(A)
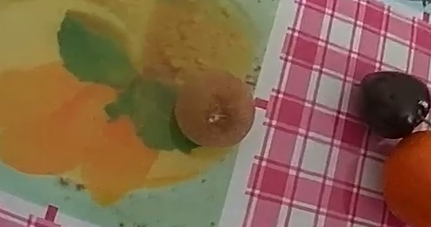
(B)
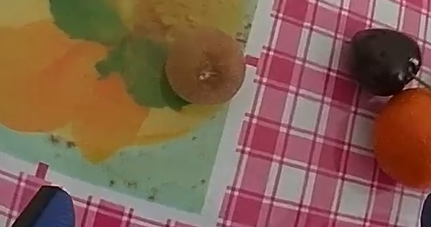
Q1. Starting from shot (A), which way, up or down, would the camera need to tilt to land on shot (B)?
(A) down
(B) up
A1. (A) down

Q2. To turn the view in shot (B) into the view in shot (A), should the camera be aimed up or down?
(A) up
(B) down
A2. (A) up

